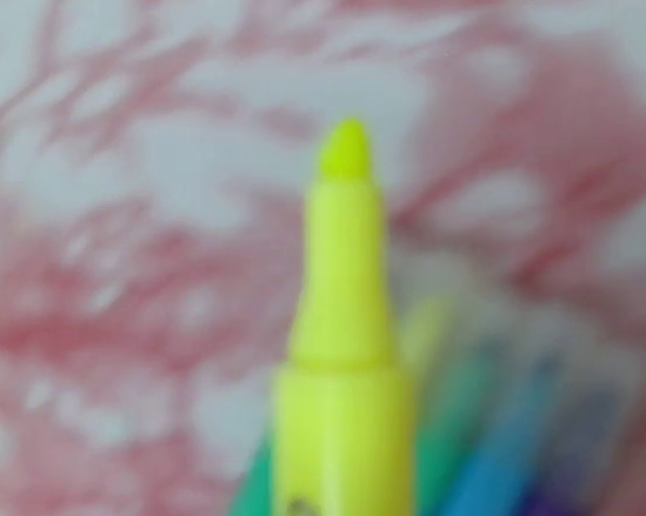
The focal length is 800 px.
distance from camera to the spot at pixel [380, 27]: 21.0 cm
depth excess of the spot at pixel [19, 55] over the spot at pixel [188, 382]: 5.1 cm
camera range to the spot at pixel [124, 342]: 21.1 cm
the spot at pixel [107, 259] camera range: 22.0 cm
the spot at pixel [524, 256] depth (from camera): 18.3 cm
